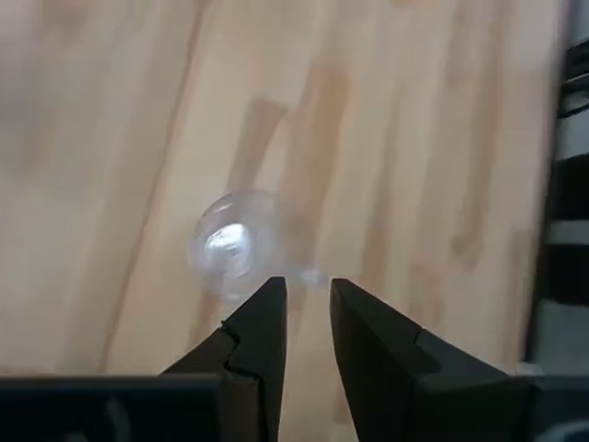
> would 8 centimeters of forward travel leave the gripper short of the cup seen at <234, 247>
Yes or no?
yes
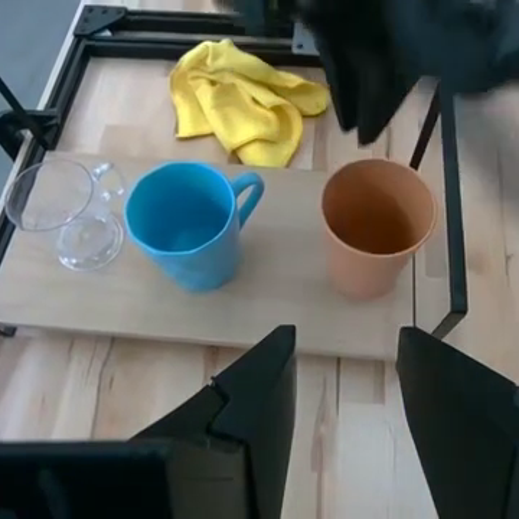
> would 20 centimeters of forward travel leave the gripper short of the light-wood shelf board seen at <203, 309>
Yes or no?
yes
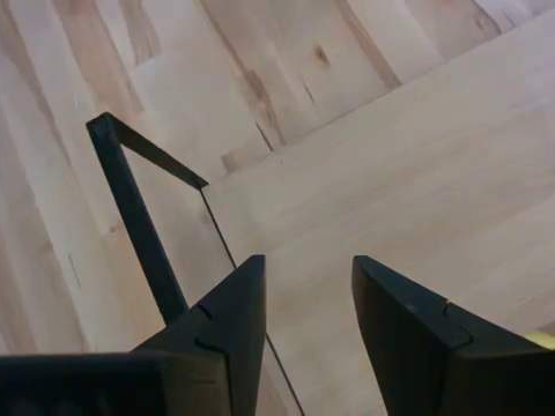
> would 30 centimeters of forward travel leave the gripper short of the light-wood board seen at <470, 151>
Yes or no?
no
